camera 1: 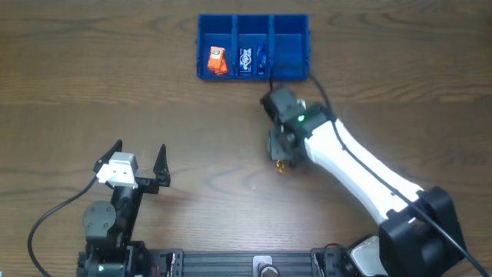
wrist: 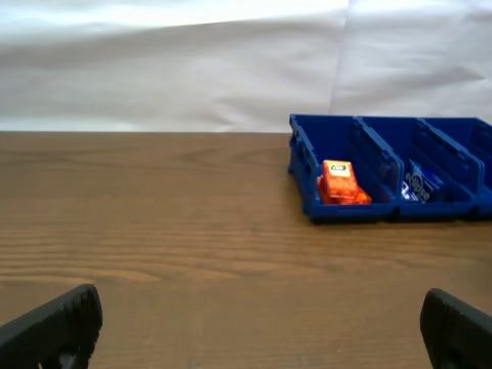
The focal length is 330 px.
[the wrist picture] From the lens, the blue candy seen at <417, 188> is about 0.437 m away.
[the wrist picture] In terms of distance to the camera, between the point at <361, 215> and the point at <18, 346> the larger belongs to the point at <361, 215>.
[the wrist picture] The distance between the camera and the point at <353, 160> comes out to 0.465 m.
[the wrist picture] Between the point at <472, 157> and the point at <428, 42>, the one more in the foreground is the point at <472, 157>.
